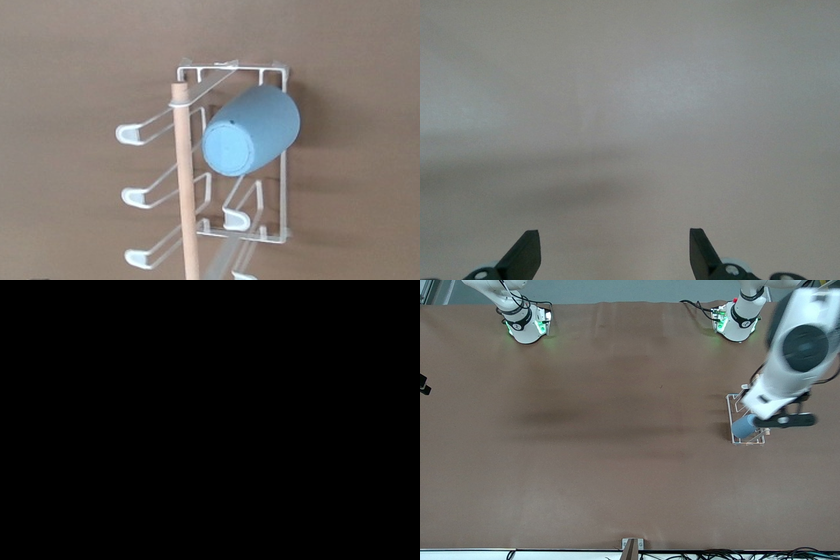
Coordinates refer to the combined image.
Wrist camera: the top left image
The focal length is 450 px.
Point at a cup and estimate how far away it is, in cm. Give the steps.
Position in the image: (252, 130)
Edges: (229, 100), (270, 162)
Span in pixels = sqrt((270 - 229)**2 + (162 - 100)**2) = 74 px
Physical span ~ 7.0 cm
Depth = focal length * physical span / span in pixels = 450 * 7.0 / 74 = 42.6 cm
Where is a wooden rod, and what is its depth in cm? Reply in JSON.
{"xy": [184, 204], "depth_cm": 41.4}
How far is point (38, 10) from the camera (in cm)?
60.2
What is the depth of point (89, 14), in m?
0.58
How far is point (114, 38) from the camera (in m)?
0.58
